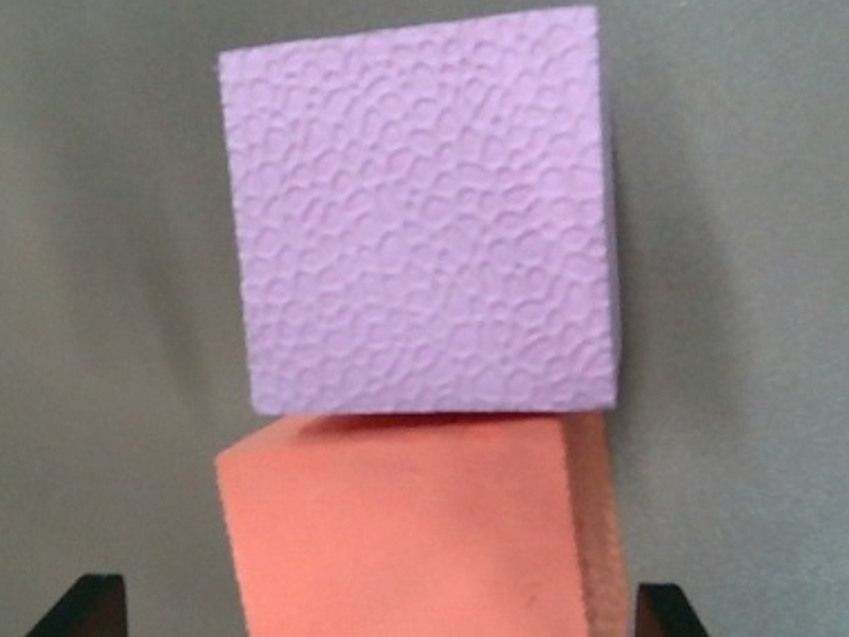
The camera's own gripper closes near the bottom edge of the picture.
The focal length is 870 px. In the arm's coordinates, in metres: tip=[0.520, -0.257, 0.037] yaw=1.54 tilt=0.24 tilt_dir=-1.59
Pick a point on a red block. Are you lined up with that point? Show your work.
Red block: at (420, 593)
Going straight down, the gripper lands at: (383, 628)
Gap right in the image ≈ 0.012 m
Gap up in the image ≈ 0.015 m
Image right, in the arm's axes = (cos(yaw), sin(yaw)) = (cos(1.54), sin(1.54)) = (0.031, 1.000)
Image up, in the arm's axes = (-sin(yaw), cos(yaw)) = (-1.000, 0.031)
Move = gap right * image right + gap up * image up = 0.012 * (0.031, 1.000) + 0.015 * (-1.000, 0.031) = (-0.015, 0.012) m
New position = tip + move = (0.520, -0.257) + (-0.015, 0.012) = (0.505, -0.245) m
Distance to move = sqrt((-0.015)^2 + 0.012^2) = 0.019 m
Lined up (within 0.02 m)? 0.019 < 0.02, so yes
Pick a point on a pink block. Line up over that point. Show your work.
Pink block: at (426, 212)
Going straight down, the gripper lands at: (383, 628)
Gap right in the image ≈ 0.015 m
Gap up in the image ≈ 0.078 m
Image right, in the arm's axes = (cos(yaw), sin(yaw)) = (cos(1.54), sin(1.54)) = (0.031, 1.000)
Image up, in the arm's axes = (-sin(yaw), cos(yaw)) = (-1.000, 0.031)
Move = gap right * image right + gap up * image up = 0.015 * (0.031, 1.000) + 0.078 * (-1.000, 0.031) = (-0.078, 0.017) m
New position = tip + move = (0.520, -0.257) + (-0.078, 0.017) = (0.442, -0.240) m
Distance to move = sqrt((-0.078)^2 + 0.017^2) = 0.080 m
Lined up already (within 0.02 m)? 0.080 >= 0.02, so no
